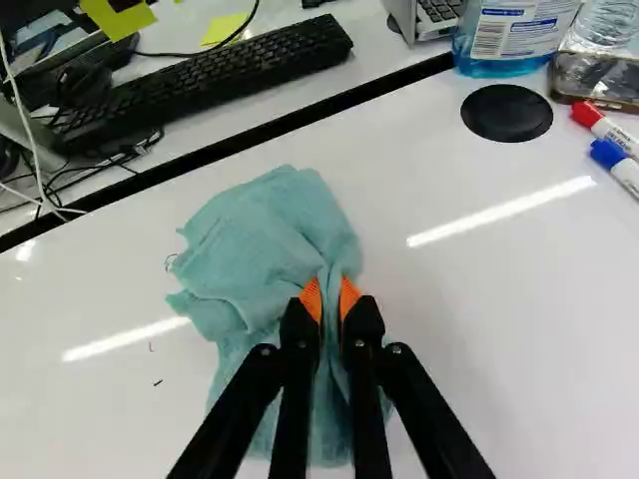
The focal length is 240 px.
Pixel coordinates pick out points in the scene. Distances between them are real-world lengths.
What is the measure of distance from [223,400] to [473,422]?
0.541 ft

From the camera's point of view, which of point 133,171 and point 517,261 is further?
point 133,171

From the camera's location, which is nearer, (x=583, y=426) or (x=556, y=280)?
(x=583, y=426)

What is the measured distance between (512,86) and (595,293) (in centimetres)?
23.9

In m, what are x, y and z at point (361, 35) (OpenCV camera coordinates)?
(0.050, -0.319, 0.352)

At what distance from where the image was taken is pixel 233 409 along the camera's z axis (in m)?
0.095

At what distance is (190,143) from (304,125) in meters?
0.158

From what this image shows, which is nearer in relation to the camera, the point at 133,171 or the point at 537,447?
the point at 537,447

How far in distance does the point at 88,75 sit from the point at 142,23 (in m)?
0.157

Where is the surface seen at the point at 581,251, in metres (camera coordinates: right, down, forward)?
(0.206, 0.003, 0.190)

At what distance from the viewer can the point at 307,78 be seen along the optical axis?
0.334 m

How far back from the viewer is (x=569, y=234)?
0.645 feet

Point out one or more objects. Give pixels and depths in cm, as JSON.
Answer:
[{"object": "white table", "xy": [498, 348], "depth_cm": 17.4}, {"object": "green towel", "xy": [265, 240], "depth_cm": 21.6}]

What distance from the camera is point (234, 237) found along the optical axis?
0.225m

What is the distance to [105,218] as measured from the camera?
30.2 centimetres

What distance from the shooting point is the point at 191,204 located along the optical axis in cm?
28.6

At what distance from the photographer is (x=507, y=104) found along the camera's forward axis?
10.16 inches

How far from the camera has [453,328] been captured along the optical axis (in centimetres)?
18.5
